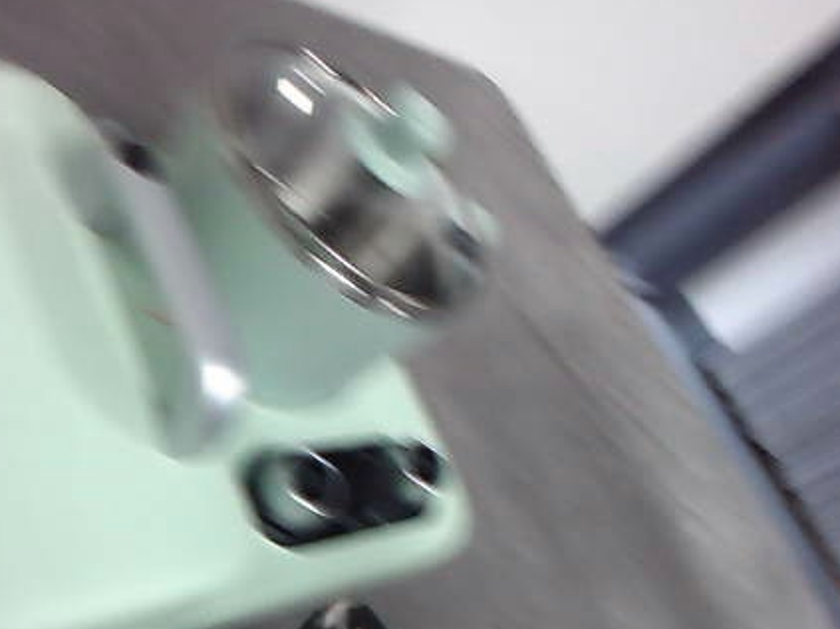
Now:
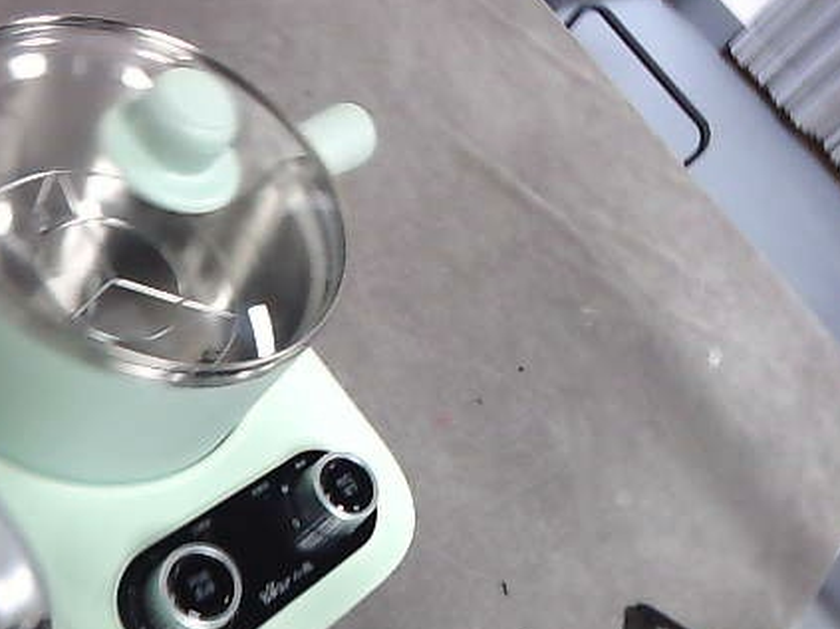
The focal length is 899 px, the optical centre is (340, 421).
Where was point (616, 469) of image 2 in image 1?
[607, 583]
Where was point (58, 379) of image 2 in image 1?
[270, 268]
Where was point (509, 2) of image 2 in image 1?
[567, 219]
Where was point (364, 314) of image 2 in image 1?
[427, 386]
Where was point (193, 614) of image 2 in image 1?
[303, 495]
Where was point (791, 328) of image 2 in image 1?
[760, 536]
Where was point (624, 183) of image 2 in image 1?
[639, 377]
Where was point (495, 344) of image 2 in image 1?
[524, 449]
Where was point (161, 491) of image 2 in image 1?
[282, 416]
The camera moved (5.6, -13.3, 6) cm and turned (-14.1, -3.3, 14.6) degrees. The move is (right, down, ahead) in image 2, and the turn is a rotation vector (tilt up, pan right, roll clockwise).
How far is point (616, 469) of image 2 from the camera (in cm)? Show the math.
Same point in image 1: (607, 583)
Lens distortion: small
Without the rotation = (607, 583) rotated by (14.1, 3.3, -14.6) degrees = (667, 283)
Parallax in y = 283 - 469 = -186 px
Pixels from centre = 283 - 421 = -138 px
Depth = (focal length * move down - pixels from centre * move ahead) / parallax = (899 * (-13.3) - (-138) * 6) / (-186) = (-11956.7 - (-828)) / (-186) = -11128.7 / (-186) = 59.8 cm
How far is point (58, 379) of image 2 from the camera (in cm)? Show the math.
Same point in image 1: (270, 268)
Lens distortion: small
Without the rotation = (270, 268) rotated by (14.1, 3.3, -14.6) degrees = (250, 47)
Parallax in y = 47 - 379 = -332 px
Pixels from centre = 47 - 421 = -374 px
Depth = (focal length * move down - pixels from centre * move ahead) / parallax = (899 * (-13.3) - (-374) * 6) / (-332) = (-11956.7 - (-2244)) / (-332) = -9712.7 / (-332) = 29.3 cm
